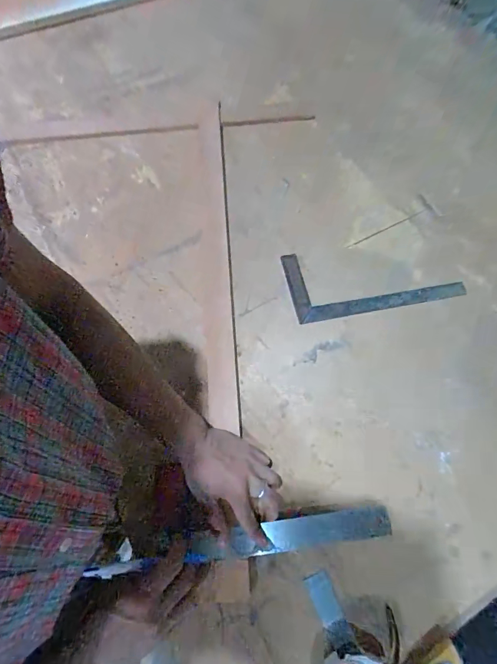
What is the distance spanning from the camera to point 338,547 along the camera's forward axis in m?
0.49

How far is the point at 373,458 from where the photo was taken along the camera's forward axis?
0.54 meters

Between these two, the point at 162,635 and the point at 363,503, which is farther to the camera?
the point at 363,503

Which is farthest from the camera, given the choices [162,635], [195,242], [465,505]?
[195,242]

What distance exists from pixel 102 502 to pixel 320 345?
1.260 ft

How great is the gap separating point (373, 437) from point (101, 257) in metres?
0.53

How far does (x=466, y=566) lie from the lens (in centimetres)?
49.3

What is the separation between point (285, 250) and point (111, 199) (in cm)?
33.9

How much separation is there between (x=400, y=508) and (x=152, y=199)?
639 mm

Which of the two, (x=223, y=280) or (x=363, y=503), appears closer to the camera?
(x=363, y=503)

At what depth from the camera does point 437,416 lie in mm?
567

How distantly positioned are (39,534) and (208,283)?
43.0cm

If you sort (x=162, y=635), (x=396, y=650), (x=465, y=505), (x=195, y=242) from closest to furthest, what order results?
(x=162, y=635) < (x=396, y=650) < (x=465, y=505) < (x=195, y=242)

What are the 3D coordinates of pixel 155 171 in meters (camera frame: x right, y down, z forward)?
(-0.177, -0.307, 0.722)

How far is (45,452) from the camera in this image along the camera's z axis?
10.58 inches

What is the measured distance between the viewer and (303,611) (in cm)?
46.7

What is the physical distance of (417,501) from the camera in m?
0.51

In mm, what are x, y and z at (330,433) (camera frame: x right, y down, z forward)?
(120, 147, 551)

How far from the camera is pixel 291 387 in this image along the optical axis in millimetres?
579

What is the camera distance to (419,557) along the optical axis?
49.3cm

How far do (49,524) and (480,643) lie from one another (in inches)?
20.63

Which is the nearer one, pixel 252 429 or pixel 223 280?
pixel 252 429

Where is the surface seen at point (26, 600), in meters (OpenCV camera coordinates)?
(-0.168, 0.202, 0.286)
